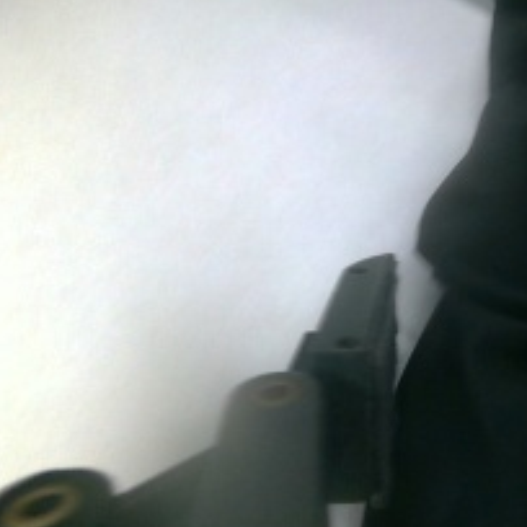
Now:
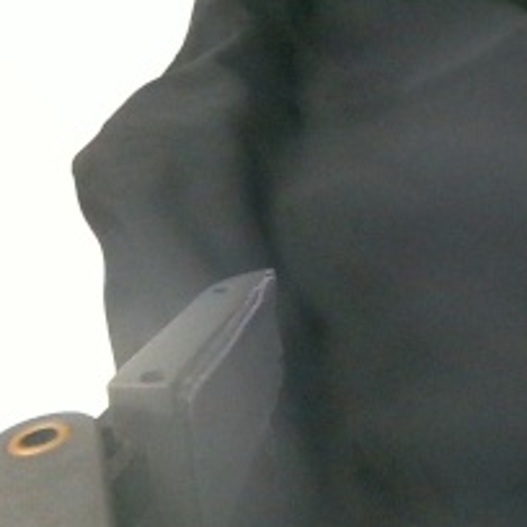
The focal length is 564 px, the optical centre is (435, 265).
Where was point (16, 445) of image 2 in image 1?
on the gripper
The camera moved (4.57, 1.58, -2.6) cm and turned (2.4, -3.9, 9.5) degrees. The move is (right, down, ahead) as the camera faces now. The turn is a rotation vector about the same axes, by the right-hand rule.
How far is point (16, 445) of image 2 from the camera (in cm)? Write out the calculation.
Match in image 1: it moves with the camera, so can't triangulate
Estimated depth ≈ 6.0 cm
